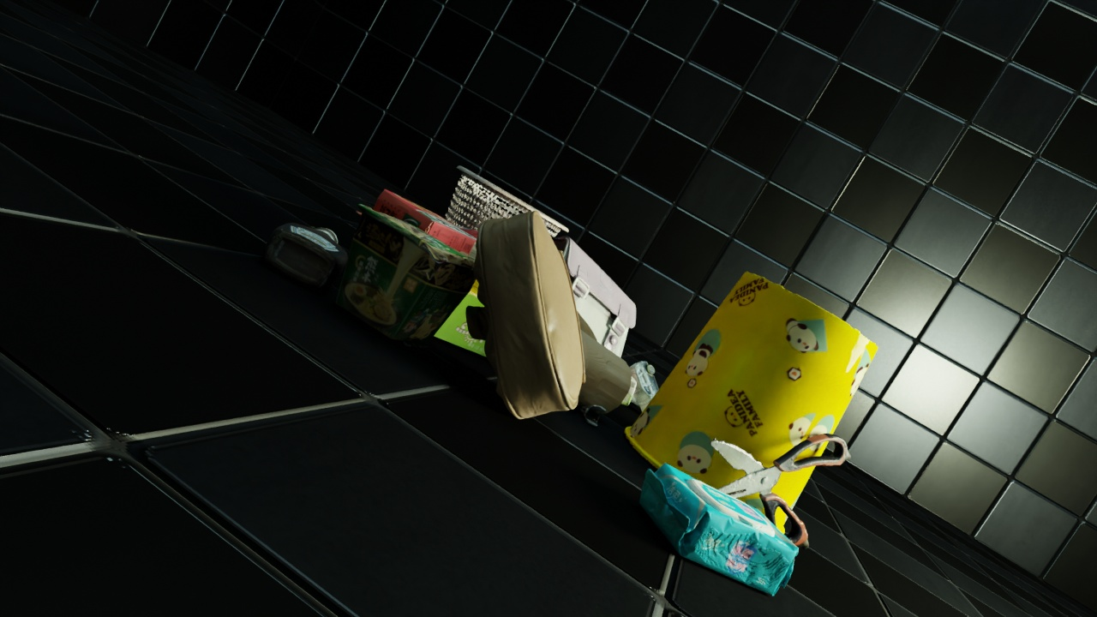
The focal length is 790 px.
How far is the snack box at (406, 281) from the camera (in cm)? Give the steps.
Endpoints: (353, 236), (465, 297)
Real size ~ 13.2 cm
Size in the image = sqrt((465 - 353)**2 + (297 - 236)**2) = 128 px
Distance = focal length * real size / size in the image = 790 * 13.2 / 128 = 81.5 cm
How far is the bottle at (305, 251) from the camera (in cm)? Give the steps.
Endpoints: (274, 231), (344, 265)
Real size ~ 8.7 cm
Size in the image = sqrt((344 - 274)**2 + (265 - 231)**2) = 78 px
Distance = focal length * real size / size in the image = 790 * 8.7 / 78 = 88.1 cm
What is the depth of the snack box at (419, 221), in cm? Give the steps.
Endpoints: (377, 198), (474, 247)
Real size ~ 14.0 cm
Size in the image = sqrt((474 - 377)**2 + (247 - 198)**2) = 109 px
Distance = focal length * real size / size in the image = 790 * 14.0 / 109 = 101.5 cm
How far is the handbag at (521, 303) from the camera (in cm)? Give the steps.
Endpoints: (506, 217), (545, 414)
Real size ~ 20.6 cm
Size in the image = sqrt((545 - 506)**2 + (414 - 217)**2) = 201 px
Distance = focal length * real size / size in the image = 790 * 20.6 / 201 = 81.0 cm
